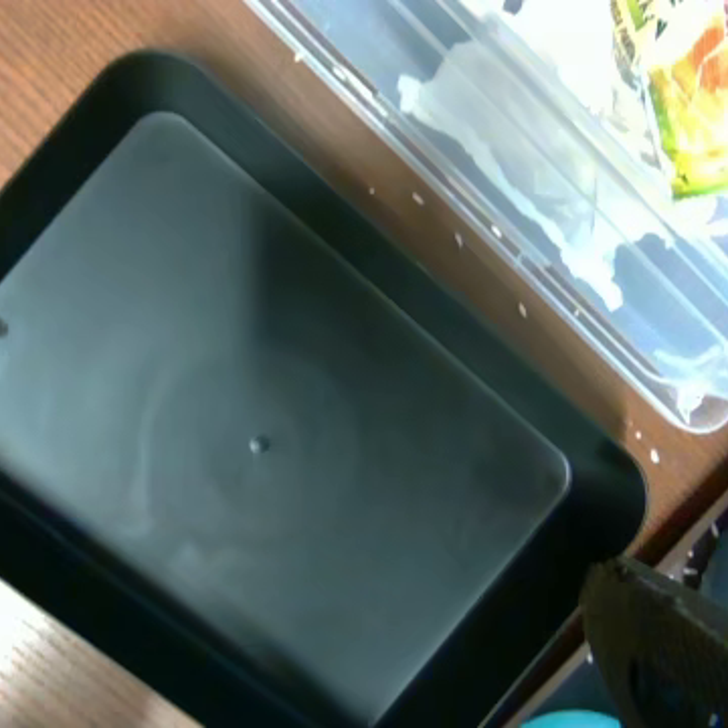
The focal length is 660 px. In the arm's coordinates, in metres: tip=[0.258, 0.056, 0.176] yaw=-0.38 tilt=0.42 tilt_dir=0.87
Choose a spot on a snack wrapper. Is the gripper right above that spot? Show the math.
Snack wrapper: at (708, 51)
Going straight down, the gripper lands at: (213, 422)
Gap right in the image: about 0.176 m
Gap up in the image: about 0.141 m
Image right, in the arm's axes = (cos(yaw), sin(yaw)) = (cos(-0.38), sin(-0.38)) = (0.929, -0.371)
Image up, in the arm's axes = (-sin(yaw), cos(yaw)) = (0.371, 0.929)
Move = gap right * image right + gap up * image up = 0.176 * (0.929, -0.371) + 0.141 * (0.371, 0.929) = (0.216, 0.066) m
New position = tip + move = (0.258, 0.056) + (0.216, 0.066) = (0.474, 0.122) m
Length of the move = sqrt(0.216^2 + 0.066^2) = 0.226 m
Lined up (within 0.02 m)? 0.226 >= 0.02, so no
